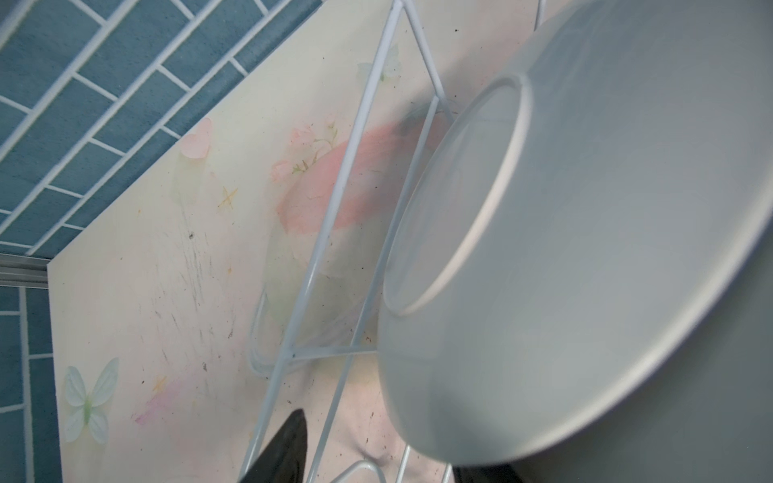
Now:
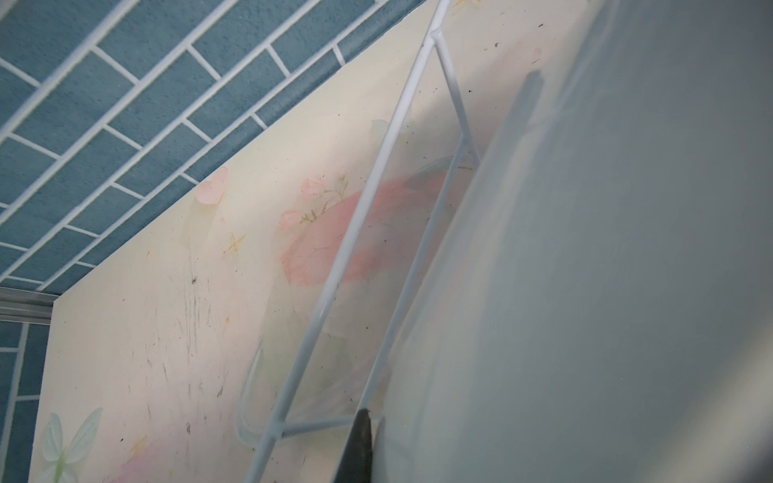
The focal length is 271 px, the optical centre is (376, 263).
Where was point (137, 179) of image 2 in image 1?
[116, 134]
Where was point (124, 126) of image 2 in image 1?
[95, 74]
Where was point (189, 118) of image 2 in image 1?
[163, 65]
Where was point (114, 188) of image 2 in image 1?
[92, 145]
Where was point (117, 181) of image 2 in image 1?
[95, 137]
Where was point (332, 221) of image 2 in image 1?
[324, 170]
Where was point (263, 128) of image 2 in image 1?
[244, 75]
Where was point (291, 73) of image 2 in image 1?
[269, 10]
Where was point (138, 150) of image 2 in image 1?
[113, 101]
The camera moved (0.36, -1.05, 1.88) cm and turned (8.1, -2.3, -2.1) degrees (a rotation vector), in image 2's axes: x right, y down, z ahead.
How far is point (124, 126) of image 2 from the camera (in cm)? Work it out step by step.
Same point in image 1: (95, 74)
Lens distortion: small, but non-square pixels can throw off triangulation
Depth by eye ≈ 29.5 cm
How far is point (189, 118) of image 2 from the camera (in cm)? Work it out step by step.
Same point in image 1: (163, 65)
Lens distortion: small, but non-square pixels can throw off triangulation
Depth by eye ≈ 31.6 cm
